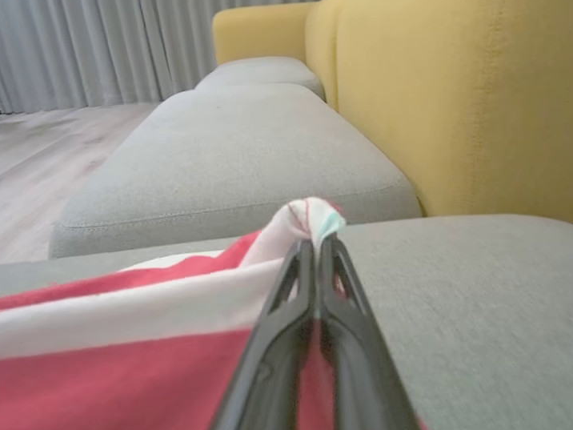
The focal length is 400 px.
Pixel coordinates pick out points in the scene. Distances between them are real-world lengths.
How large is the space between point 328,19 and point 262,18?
3.841 feet

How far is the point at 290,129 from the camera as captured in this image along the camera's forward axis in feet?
2.67

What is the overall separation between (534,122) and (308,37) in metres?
2.02

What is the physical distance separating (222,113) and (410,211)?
55.9cm

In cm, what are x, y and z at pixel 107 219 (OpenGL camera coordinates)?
(-25.0, -0.7, -56.9)

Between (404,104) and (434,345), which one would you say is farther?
(404,104)

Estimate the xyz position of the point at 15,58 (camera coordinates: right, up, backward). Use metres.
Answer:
(-2.233, 1.289, -3.364)

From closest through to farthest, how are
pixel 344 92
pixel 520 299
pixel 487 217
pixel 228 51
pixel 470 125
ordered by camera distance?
pixel 520 299, pixel 487 217, pixel 470 125, pixel 344 92, pixel 228 51

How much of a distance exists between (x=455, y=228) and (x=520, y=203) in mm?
187

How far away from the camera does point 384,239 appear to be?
0.38m

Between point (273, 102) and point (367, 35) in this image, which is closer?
point (367, 35)

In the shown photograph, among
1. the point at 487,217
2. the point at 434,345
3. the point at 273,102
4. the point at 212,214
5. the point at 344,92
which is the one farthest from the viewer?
the point at 344,92

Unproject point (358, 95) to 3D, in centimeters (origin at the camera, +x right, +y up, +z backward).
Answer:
(20.2, 33.3, -109.6)

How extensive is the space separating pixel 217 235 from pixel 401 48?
0.47 metres

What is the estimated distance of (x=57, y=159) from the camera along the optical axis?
2113 mm

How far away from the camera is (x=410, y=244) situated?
1.199 feet

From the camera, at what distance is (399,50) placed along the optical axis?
0.72 m

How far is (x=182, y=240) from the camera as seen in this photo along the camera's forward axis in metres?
0.57

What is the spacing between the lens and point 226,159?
0.66 metres

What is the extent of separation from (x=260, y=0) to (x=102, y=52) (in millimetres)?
1378

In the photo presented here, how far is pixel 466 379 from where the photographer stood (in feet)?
0.70

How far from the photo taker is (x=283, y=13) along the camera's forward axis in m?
2.54

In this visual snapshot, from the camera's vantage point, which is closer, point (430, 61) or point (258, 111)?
point (430, 61)
